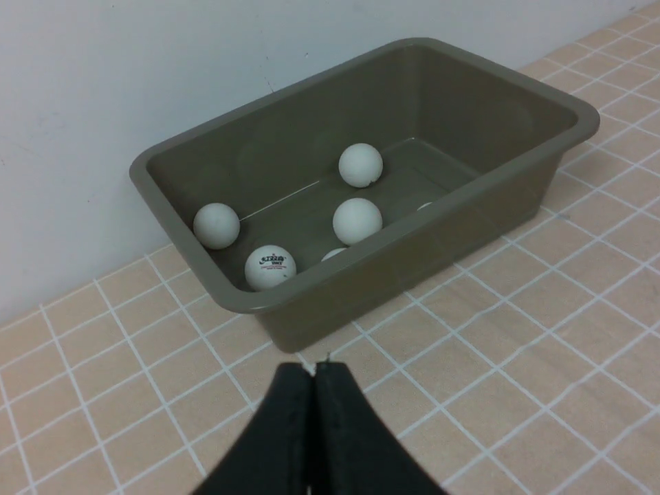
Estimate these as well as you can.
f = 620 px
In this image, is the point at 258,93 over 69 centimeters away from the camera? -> No
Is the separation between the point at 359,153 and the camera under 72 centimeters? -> Yes
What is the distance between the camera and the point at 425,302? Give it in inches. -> 18.2
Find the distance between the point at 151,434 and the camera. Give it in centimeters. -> 40.5
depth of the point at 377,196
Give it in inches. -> 22.1
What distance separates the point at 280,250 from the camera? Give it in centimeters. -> 47.0
